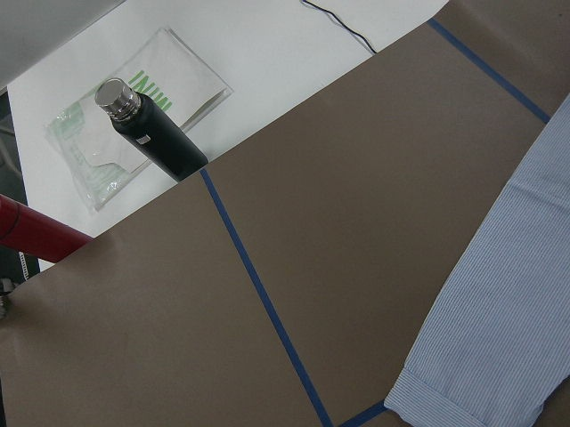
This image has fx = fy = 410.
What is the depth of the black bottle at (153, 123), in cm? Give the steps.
Real span ≈ 6.9 cm
Edges: (134, 144), (165, 112)
Apparent span = √((165 − 134)² + (144 − 112)²) = 45 px
Distance = focal length × real span / apparent span = 410 × 6.9 / 45 = 62.9 cm
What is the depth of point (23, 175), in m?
0.91
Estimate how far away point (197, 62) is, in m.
0.87
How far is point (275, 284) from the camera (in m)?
0.52
